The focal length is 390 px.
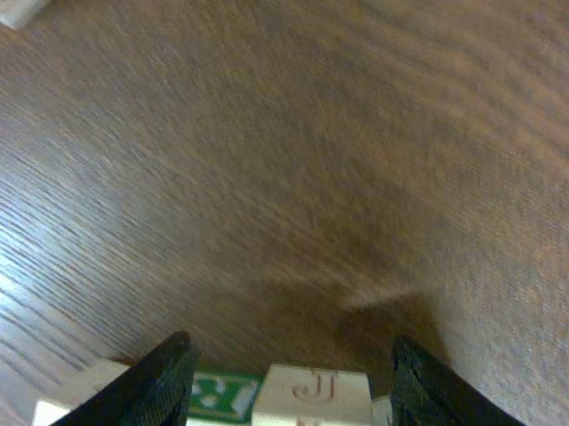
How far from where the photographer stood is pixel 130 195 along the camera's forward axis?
13.5cm

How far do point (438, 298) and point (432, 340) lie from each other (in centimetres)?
1.3

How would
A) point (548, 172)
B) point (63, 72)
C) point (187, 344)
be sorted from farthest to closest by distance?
point (63, 72), point (548, 172), point (187, 344)

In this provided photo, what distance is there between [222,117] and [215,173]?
0.019 metres

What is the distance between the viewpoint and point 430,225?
0.120 m

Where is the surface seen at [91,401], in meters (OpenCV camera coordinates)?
(-0.031, 0.030, 0.061)

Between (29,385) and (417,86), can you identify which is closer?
(417,86)

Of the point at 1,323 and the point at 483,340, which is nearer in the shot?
the point at 483,340

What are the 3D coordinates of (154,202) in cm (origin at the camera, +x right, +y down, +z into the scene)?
(-4.5, -0.3, 13.3)

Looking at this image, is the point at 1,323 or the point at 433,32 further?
the point at 1,323

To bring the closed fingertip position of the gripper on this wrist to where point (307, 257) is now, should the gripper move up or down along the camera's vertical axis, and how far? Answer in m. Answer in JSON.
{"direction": "up", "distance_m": 0.020}

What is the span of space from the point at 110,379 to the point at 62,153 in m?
0.081

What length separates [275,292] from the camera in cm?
12.7

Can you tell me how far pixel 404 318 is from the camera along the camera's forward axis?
121mm

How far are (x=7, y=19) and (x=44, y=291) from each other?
9.8 centimetres

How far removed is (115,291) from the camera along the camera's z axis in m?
0.135

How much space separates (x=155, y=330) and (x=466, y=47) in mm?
138

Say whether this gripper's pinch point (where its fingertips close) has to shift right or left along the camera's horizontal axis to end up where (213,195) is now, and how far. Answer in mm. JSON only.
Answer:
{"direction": "left", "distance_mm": 25}

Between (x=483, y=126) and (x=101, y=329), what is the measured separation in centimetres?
14.5

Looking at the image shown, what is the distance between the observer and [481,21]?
0.117 m

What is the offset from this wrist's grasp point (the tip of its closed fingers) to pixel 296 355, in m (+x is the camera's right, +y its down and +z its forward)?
(0.003, 0.012, 0.031)

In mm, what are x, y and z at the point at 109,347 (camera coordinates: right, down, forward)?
(-62, 47, 136)

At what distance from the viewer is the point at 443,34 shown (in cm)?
11.9

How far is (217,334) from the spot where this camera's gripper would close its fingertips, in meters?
0.043

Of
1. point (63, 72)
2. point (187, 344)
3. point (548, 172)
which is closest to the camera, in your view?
point (187, 344)

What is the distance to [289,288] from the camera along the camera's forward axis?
0.414ft

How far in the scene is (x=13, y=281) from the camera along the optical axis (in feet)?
0.465
